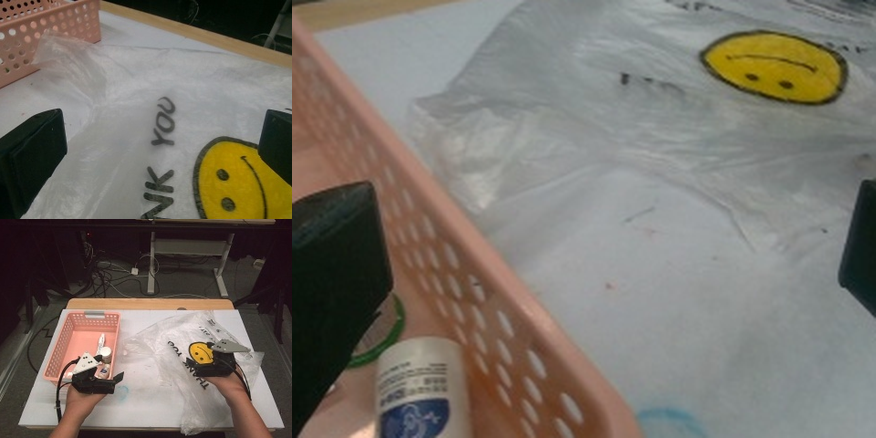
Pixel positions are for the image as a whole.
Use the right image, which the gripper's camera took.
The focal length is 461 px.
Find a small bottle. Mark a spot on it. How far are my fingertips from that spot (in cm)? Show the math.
Where the fingertips would meet: pixel (613, 207), depth ≈ 10.8 cm
Small bottle: pixel (422, 407), depth ≈ 14.6 cm
Ahead = object depth - fingertip depth = 14.6 - 10.8 = 3.8 cm
Right of the fingertips ≈ -5.9 cm
Down from the fingertips ≈ 6.2 cm
Distance = sqrt(ahead^2 + right^2 + down^2) = sqrt(3.8^2 + (-5.9)^2 + 6.2^2) = 9.4 cm
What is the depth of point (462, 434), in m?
0.147
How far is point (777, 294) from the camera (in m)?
0.233
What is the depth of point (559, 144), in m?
0.289
